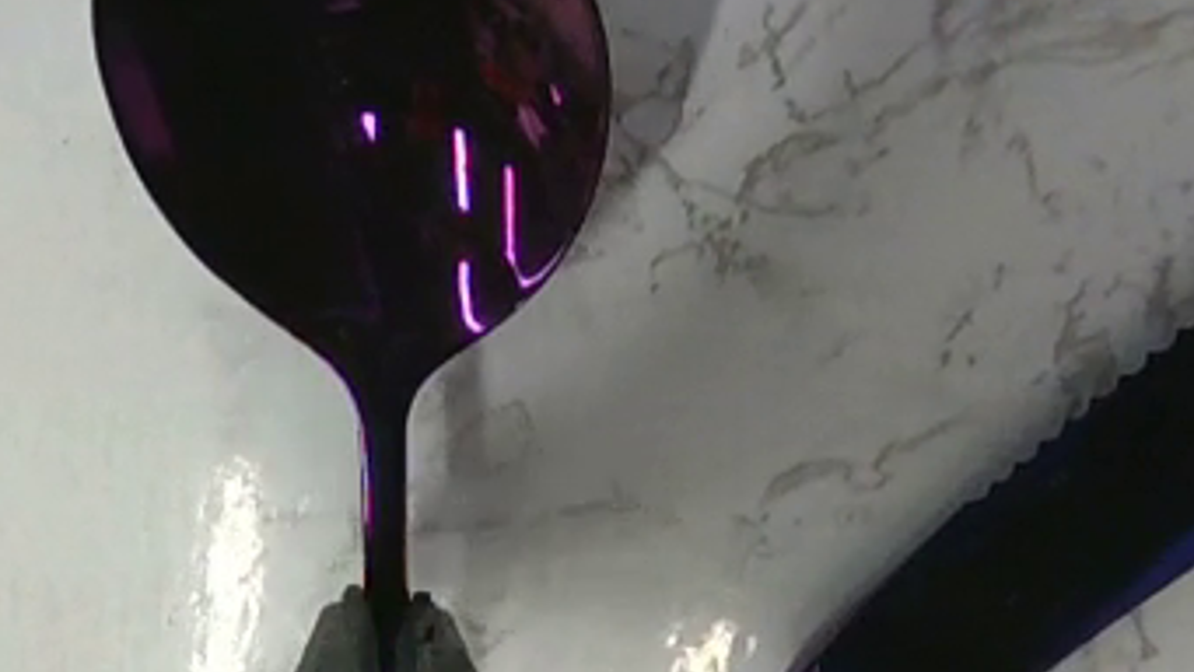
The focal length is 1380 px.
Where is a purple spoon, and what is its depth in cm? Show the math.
Pixel: (351, 36)
Edges: (230, 282), (608, 91)
Size in the image = √((608 - 230)² + (282 - 91)²) = 424 px
Real size ≈ 3.6 cm
Distance from the camera = focal length · real size / size in the image = 1380 · 3.6 / 424 = 11.7 cm
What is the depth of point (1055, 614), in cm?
13.2
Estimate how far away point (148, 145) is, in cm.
11.5
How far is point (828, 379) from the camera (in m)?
0.129
